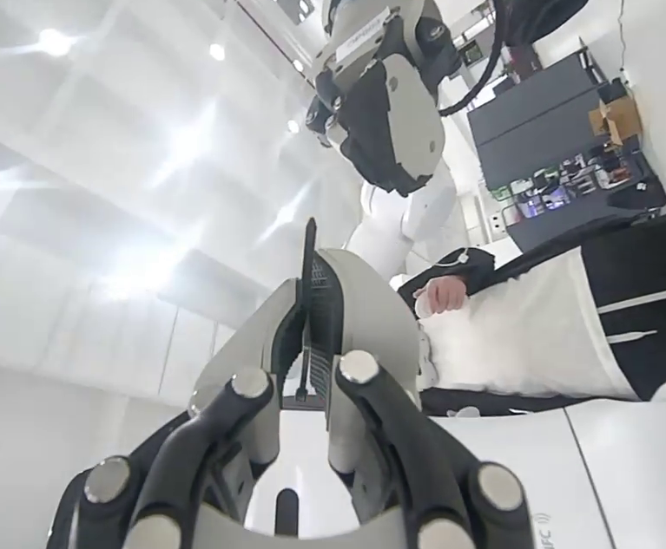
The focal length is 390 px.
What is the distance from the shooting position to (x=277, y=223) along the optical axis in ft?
19.300

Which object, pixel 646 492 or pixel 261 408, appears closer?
pixel 261 408

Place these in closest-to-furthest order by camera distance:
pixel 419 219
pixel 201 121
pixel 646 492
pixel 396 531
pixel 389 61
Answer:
pixel 396 531 → pixel 389 61 → pixel 646 492 → pixel 419 219 → pixel 201 121

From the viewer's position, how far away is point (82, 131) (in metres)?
4.334

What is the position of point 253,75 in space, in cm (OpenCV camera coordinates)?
(-124.6, -304.6, 579.2)

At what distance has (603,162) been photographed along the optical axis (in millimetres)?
3771

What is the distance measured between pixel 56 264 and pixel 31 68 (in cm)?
223.4

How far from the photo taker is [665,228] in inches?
27.06

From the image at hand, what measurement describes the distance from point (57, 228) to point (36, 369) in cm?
160.4

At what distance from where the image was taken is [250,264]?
18.298ft

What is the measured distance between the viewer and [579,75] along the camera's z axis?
3997 mm

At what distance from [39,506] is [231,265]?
10.818 feet

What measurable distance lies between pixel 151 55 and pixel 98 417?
15.126 feet

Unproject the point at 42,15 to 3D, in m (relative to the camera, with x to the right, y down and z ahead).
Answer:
(-3.340, -2.968, 4.165)

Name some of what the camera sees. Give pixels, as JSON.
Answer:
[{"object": "zip tie", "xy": [308, 238]}]

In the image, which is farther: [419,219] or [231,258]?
[231,258]

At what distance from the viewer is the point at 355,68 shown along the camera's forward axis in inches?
8.26

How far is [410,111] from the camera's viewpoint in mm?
180
